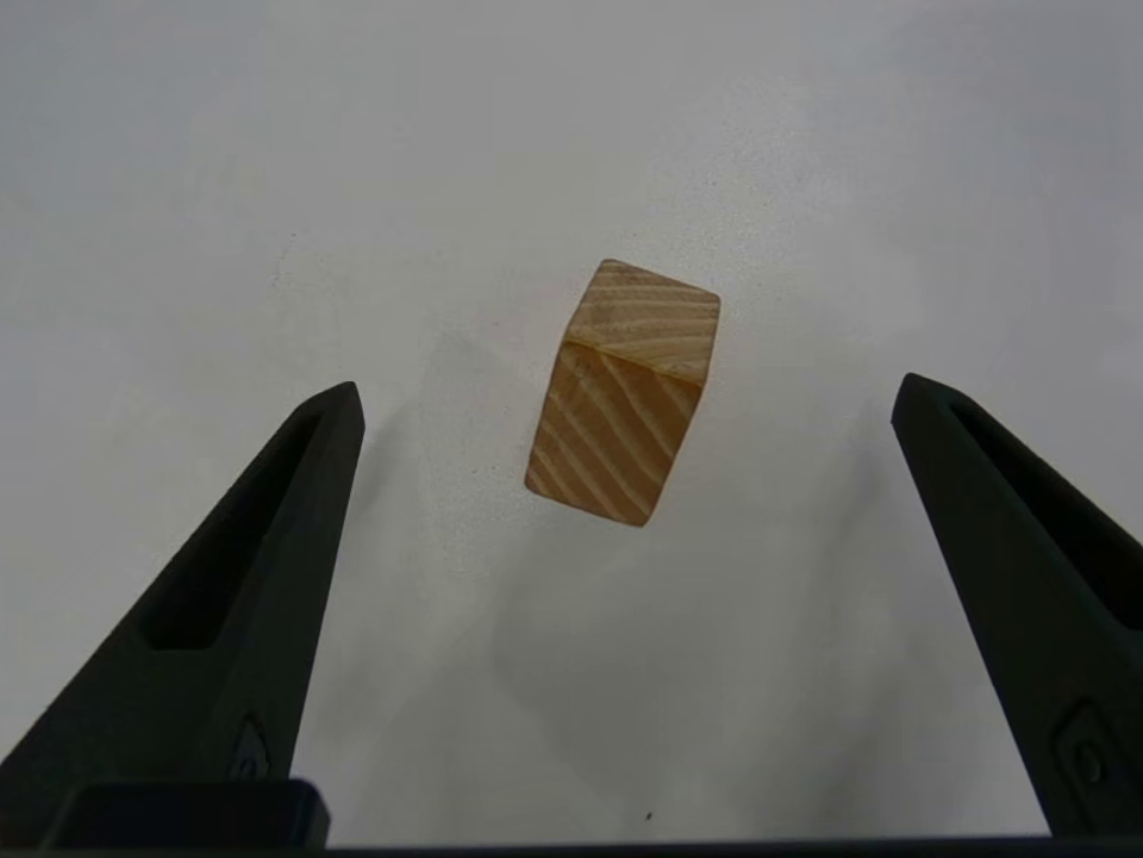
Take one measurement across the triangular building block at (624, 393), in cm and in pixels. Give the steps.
Physical span ~ 2.5 cm
Opposite edges: (553, 369), (693, 417)
Span in pixels = sqrt((693 - 553)**2 + (417 - 369)**2) = 148 px
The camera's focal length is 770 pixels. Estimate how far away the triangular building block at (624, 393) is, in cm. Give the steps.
Depth = focal length * physical span / span in pixels = 770 * 2.5 / 148 = 13.0 cm
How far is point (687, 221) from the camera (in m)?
0.157
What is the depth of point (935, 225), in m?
0.157
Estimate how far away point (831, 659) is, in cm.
14.5
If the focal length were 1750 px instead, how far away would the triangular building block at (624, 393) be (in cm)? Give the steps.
Depth = focal length * physical span / span in pixels = 1750 * 2.5 / 148 = 29.6 cm
